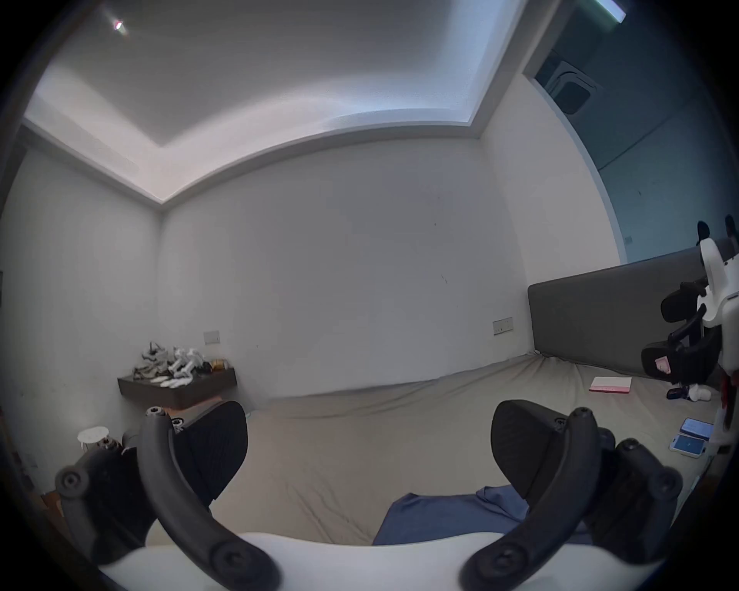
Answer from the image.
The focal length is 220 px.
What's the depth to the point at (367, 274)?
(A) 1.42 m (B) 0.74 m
(A)
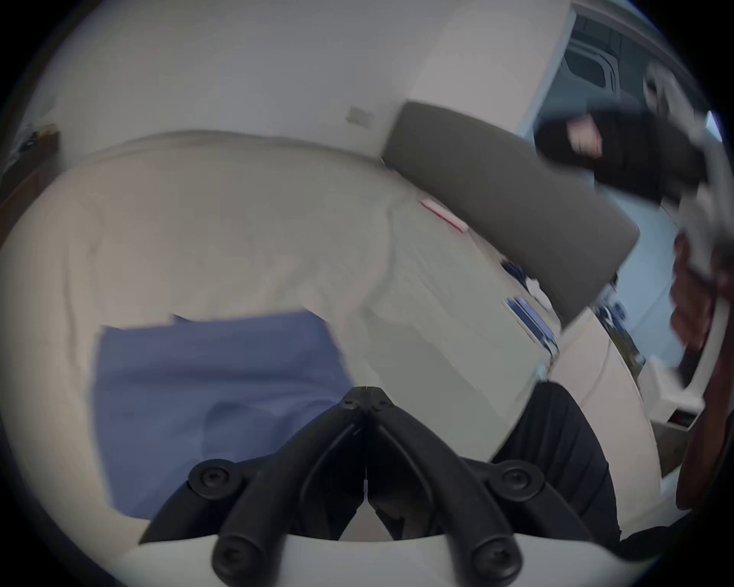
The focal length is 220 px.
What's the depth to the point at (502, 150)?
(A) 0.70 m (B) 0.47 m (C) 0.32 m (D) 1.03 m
(A)
